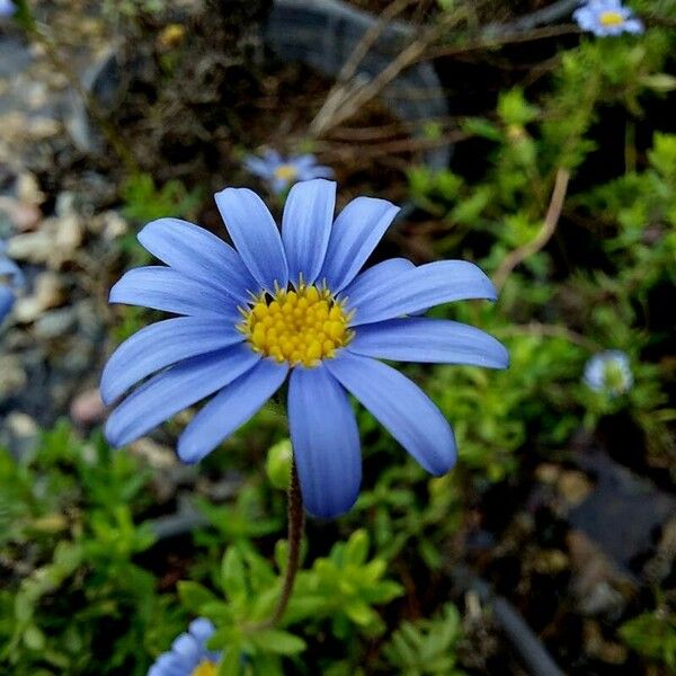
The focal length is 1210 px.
Query: Let me know whether the blue daisy flower at column 294, row 335 exceeds 0.02 m in width. Return a boolean.
Result: True
Query: What's the range from the camera to the flower disc floret at column 296, row 326 (metres)? Roughly is fine.
Result: ~0.11 m.
